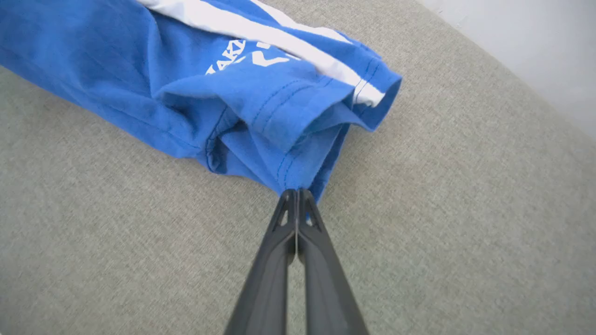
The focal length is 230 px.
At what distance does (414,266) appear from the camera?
0.512 ft

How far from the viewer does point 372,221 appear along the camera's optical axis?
16.2 centimetres

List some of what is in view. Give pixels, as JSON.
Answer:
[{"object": "leg hem", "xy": [302, 172]}]

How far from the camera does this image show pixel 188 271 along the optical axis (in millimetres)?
151

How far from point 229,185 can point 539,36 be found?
1.327 ft

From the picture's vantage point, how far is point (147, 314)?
147mm

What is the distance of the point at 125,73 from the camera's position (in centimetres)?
14.3

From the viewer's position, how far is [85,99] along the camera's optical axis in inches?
5.39

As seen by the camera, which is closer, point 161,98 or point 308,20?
point 161,98

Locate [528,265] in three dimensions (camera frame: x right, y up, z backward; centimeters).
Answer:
(17.3, -7.5, -16.3)

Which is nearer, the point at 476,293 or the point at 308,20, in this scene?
the point at 476,293

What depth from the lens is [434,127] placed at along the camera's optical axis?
191 millimetres

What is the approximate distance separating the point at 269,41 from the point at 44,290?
0.237 metres

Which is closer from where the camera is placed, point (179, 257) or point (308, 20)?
point (179, 257)

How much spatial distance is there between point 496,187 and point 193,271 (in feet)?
0.777

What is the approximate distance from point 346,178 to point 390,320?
9.8 cm

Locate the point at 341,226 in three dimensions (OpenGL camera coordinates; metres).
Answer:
(0.031, -0.042, -0.160)

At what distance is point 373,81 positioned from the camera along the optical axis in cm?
14.0
